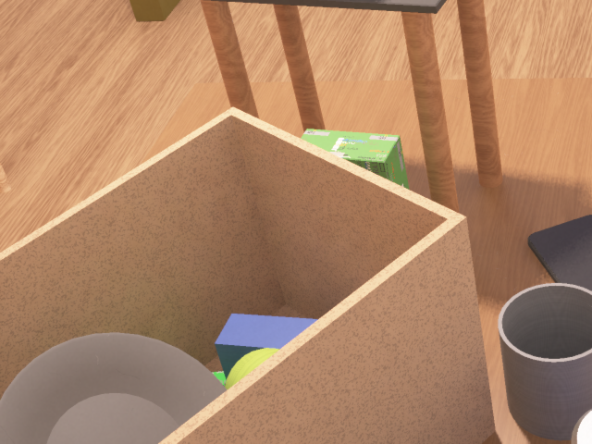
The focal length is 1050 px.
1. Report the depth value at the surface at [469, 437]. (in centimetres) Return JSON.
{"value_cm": 81.2}
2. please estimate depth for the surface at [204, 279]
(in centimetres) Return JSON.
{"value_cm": 91.9}
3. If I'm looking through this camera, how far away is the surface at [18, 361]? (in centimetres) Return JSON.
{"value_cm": 81.9}
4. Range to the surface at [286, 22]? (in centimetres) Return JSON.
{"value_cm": 107.0}
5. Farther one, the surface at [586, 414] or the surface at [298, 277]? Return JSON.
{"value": "surface at [298, 277]"}
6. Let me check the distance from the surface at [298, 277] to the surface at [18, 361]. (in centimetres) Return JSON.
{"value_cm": 26.0}
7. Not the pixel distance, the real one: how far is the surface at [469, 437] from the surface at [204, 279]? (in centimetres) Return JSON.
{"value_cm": 26.6}
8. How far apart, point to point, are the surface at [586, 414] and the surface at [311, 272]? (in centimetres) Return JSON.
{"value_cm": 29.9}
